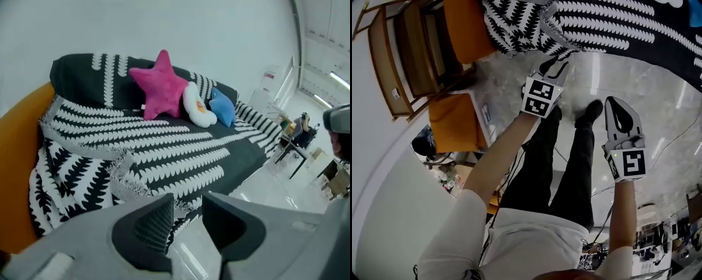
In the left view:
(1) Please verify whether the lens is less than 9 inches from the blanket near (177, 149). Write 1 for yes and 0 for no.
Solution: 0
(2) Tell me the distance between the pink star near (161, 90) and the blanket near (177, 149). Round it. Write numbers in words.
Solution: Eleven inches.
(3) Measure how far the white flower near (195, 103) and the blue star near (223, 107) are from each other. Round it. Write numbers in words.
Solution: Ten inches.
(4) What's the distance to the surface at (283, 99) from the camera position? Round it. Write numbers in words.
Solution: Eighty-four inches.
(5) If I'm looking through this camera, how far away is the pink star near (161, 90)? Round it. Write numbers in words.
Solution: Eighteen inches.
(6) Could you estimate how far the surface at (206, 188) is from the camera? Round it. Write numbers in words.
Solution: Twelve inches.
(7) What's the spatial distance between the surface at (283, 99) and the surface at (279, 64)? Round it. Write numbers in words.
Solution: Sixty-nine inches.
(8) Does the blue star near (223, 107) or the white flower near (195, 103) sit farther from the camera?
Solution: The blue star.
